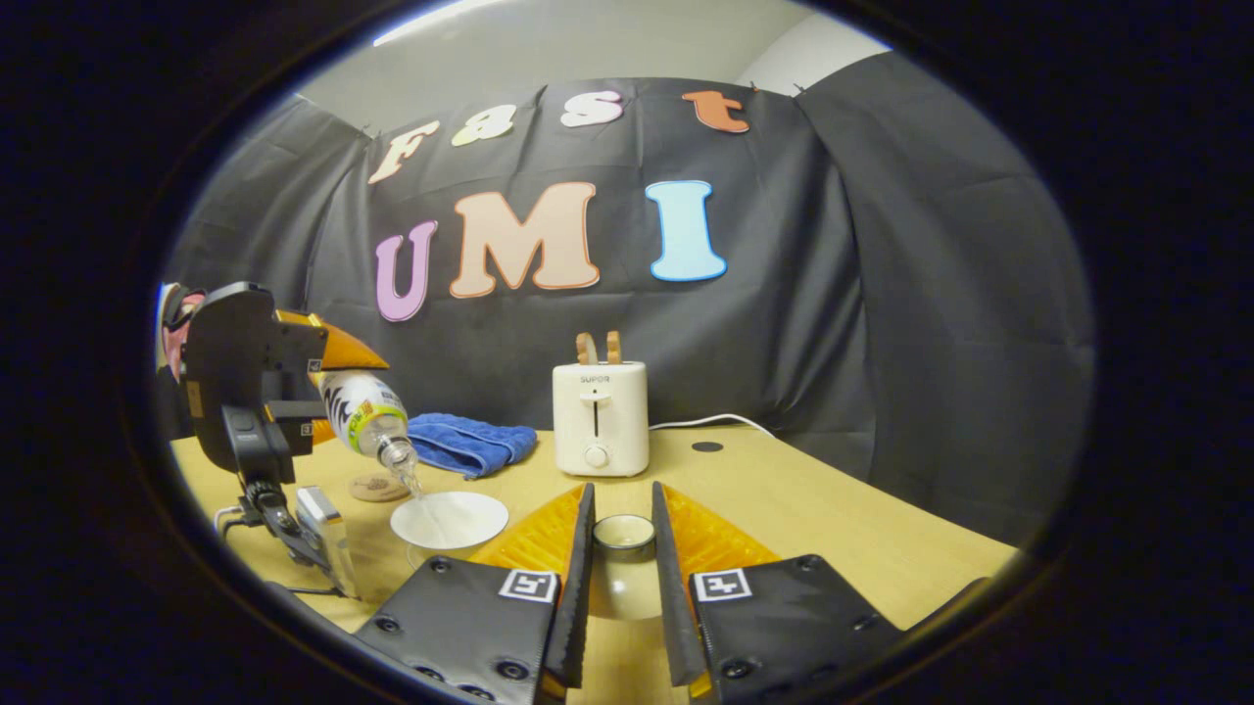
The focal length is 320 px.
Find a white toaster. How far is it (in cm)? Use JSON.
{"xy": [599, 390], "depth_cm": 42.1}
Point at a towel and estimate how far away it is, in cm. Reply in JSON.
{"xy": [467, 446], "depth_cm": 43.5}
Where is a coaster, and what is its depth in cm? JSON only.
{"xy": [376, 488], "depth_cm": 27.9}
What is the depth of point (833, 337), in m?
0.637
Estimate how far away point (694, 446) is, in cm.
58.0
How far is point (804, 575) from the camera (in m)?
0.054
